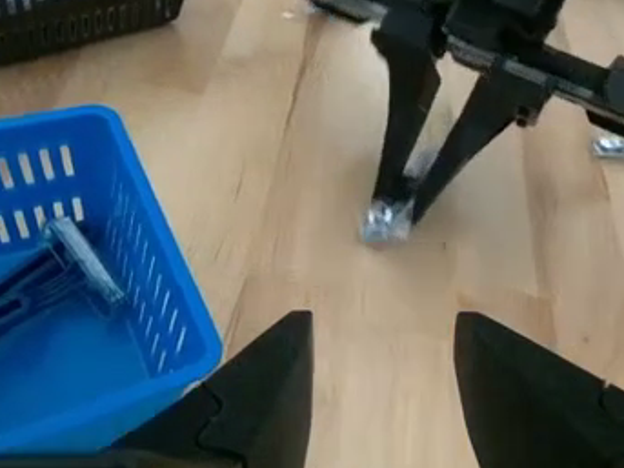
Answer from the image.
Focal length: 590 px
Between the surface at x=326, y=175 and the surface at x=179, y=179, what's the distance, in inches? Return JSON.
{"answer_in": 2.8}
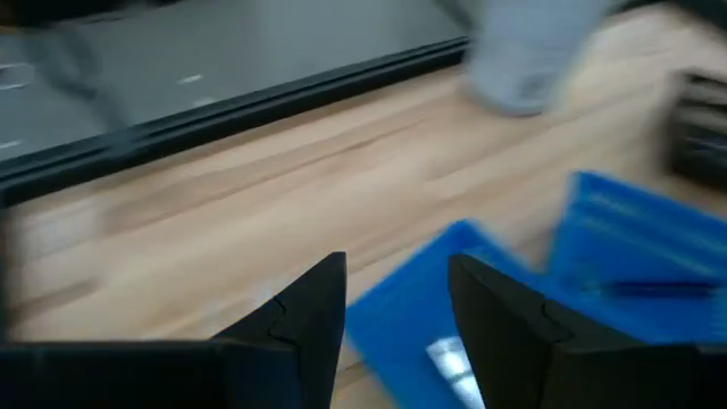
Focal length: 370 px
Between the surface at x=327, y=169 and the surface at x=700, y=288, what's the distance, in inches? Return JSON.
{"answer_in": 12.8}
